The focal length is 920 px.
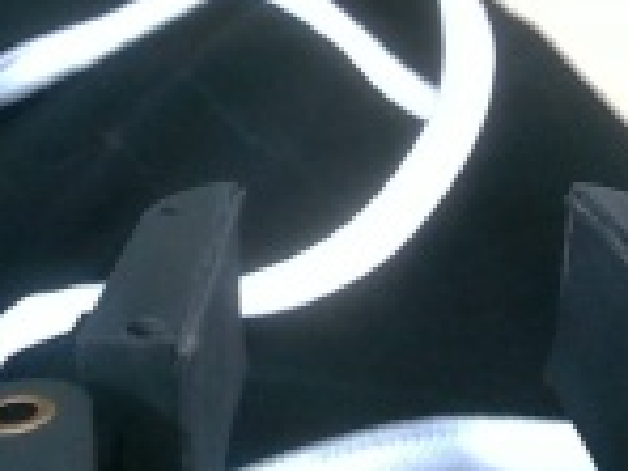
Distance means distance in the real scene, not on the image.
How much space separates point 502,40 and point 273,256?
3.10 inches

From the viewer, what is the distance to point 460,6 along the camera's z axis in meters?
0.21

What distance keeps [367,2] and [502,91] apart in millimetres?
38

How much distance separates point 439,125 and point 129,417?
131 millimetres

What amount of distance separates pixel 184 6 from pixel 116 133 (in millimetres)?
39

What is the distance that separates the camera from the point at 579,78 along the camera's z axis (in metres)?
0.20

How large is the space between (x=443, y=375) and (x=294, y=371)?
0.03 meters

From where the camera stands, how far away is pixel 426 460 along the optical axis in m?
0.14

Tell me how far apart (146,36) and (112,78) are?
0.046 feet

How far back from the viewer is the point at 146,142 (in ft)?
0.66

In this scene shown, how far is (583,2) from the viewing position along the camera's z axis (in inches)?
8.62

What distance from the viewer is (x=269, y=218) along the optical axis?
0.19m

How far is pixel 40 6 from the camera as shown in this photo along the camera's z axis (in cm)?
23.0

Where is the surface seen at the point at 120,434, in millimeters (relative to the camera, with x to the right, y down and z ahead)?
(-16, 16, 76)

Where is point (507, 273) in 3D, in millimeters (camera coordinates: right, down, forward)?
(37, 7, 178)

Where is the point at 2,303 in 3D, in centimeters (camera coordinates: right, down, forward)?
(-6.4, 1.4, 19.0)

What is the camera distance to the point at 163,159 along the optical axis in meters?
0.20

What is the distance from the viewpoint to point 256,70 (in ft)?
0.68
